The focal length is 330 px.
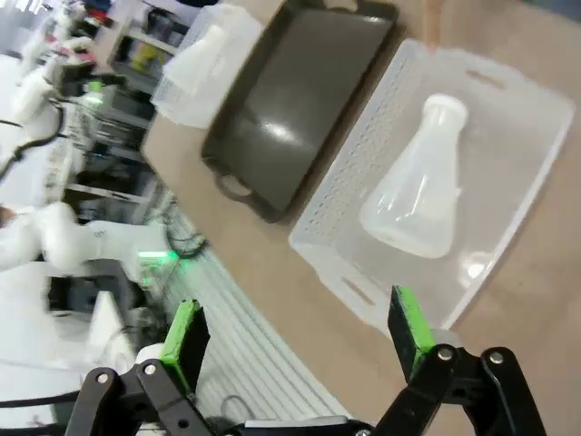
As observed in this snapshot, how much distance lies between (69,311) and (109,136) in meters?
1.711

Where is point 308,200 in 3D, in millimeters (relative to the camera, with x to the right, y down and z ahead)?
(25, -38, 491)

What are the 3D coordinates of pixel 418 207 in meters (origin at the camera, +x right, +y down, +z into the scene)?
(0.138, -0.020, 0.341)

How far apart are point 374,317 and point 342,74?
0.366 meters

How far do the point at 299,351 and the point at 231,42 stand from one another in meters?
0.598

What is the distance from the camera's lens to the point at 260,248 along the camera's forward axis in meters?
0.544

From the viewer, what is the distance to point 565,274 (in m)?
0.257

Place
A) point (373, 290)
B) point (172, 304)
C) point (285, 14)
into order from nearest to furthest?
point (373, 290)
point (285, 14)
point (172, 304)

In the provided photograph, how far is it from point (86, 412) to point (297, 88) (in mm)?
554

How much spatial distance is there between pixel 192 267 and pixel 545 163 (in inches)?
33.51

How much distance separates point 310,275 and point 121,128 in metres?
2.582

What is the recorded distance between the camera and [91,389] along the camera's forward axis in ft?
0.279

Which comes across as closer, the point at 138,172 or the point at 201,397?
the point at 201,397

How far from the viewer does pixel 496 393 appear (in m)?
0.082

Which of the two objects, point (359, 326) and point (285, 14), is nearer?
point (359, 326)

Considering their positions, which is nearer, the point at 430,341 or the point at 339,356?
the point at 430,341

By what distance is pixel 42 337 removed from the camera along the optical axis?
233.4cm

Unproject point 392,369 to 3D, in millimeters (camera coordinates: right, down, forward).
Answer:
(129, 183, 379)

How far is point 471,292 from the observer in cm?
28.0

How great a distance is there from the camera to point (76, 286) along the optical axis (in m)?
2.563

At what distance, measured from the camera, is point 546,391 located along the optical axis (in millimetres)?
246

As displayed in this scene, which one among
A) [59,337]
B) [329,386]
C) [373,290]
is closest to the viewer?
[373,290]

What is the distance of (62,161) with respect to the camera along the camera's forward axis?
2.099m
